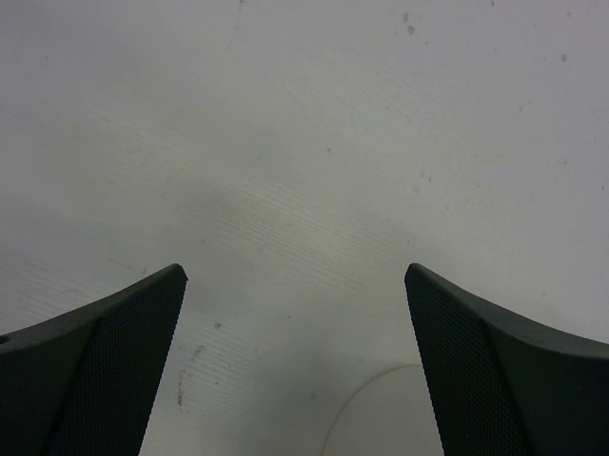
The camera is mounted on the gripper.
Input: Need to know how much deeper the surface at 260,94 is than the surface at 135,395.
[a] 62.7 cm [b] 15.1 cm [c] 24.2 cm [d] 39.0 cm
Output: [b]
Input: distance from camera to the surface at 206,349?
[a] 47.1 cm [b] 25.4 cm [c] 7.4 cm [d] 13.7 cm
Output: [b]
Input: What's the spatial distance between the surface at 135,395 and the surface at 206,349?
[a] 14.0 cm [b] 30.2 cm
Output: [a]
Input: Give the depth of the surface at 252,218 relative to the camera.
[a] 26.6 cm [b] 56.0 cm [c] 249.0 cm [d] 118.1 cm
Output: [a]
Input: Give the depth of the surface at 494,200 relative to the camera.
[a] 33.7 cm [b] 15.7 cm [c] 3.4 cm [d] 7.4 cm
Output: [a]
